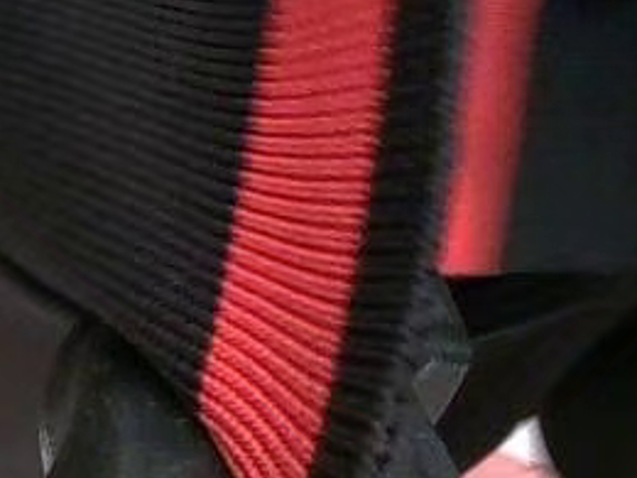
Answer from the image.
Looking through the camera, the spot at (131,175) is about 80 millimeters away.
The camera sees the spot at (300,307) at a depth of 65 millimeters.
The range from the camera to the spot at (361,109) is 67 millimeters.
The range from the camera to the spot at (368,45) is 69 millimeters.
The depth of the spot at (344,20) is 71 millimeters.
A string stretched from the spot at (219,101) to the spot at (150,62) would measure 10 millimeters.
